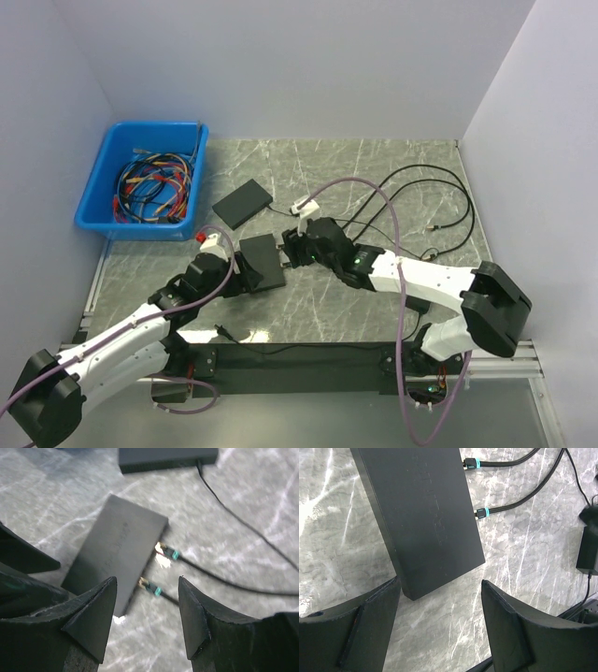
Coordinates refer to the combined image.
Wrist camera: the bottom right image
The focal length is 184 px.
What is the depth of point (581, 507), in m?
0.417
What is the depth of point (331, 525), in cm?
15.1
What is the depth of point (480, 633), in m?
0.261
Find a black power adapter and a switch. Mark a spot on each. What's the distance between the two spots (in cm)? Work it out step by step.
Black power adapter: at (588, 548), depth ≈ 41.3 cm
Switch: at (425, 513), depth ≈ 17.1 cm
Difference across the image ≈ 34.2 cm
Depth difference = 41.3 − 17.1 = 24.2 cm
Straight-line distance = √(difference across the image² + depth difference²) = √(34.2² + 24.2²) = 41.9 cm
